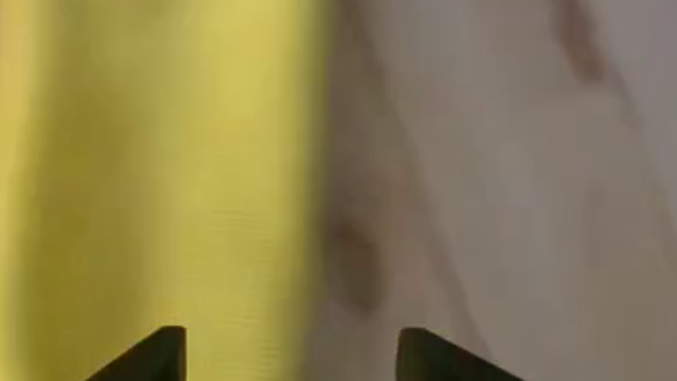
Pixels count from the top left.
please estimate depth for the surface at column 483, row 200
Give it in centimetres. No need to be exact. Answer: The camera is 21 centimetres from the surface at column 483, row 200.
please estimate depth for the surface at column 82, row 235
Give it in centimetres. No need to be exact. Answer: The camera is 17 centimetres from the surface at column 82, row 235.
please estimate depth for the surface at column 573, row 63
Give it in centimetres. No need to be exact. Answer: The camera is 23 centimetres from the surface at column 573, row 63.
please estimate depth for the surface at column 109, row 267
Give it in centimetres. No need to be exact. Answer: The camera is 17 centimetres from the surface at column 109, row 267.
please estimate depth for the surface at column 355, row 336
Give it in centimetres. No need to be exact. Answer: The camera is 19 centimetres from the surface at column 355, row 336.
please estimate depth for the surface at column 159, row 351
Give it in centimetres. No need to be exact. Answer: The camera is 9 centimetres from the surface at column 159, row 351.
